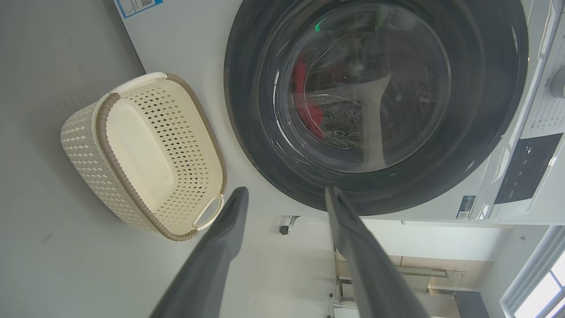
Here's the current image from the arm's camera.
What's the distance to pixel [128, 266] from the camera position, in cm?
Approximately 43.0 centimetres.
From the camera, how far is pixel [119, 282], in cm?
Approximately 40.8 centimetres.
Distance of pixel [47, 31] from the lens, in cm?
Approximately 30.7 centimetres.
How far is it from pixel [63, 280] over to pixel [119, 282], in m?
Approximately 0.107 metres.
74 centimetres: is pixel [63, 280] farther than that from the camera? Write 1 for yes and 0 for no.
0
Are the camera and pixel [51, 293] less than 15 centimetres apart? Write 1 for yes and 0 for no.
0
